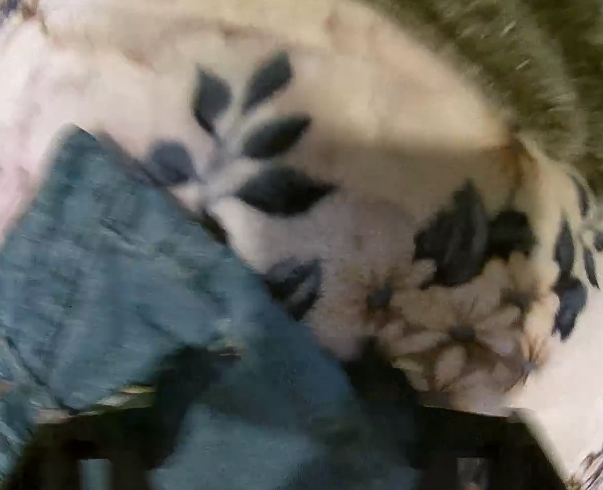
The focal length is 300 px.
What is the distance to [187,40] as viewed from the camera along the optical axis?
0.094m

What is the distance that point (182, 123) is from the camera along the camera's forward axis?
97 millimetres

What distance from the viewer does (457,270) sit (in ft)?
0.319

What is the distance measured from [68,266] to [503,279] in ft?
0.583

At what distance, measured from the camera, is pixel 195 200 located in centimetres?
9.9

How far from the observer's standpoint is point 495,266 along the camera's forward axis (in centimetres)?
9.6

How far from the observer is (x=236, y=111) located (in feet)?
0.318

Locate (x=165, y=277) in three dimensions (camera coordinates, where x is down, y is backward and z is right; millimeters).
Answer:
(11, -99, -48)

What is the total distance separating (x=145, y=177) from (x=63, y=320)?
7.5cm

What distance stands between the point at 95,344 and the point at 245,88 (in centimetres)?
11.6

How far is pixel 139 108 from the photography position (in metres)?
0.096

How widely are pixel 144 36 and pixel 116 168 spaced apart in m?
0.061

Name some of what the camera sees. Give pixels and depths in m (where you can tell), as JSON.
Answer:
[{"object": "blue pants", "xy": [94, 282], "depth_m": 0.100}, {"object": "bed cover", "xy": [378, 91]}, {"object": "grey fuzzy cloth", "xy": [549, 42]}]

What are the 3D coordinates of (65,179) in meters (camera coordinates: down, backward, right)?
(-0.030, -0.099, -0.101)

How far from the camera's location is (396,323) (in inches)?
3.95
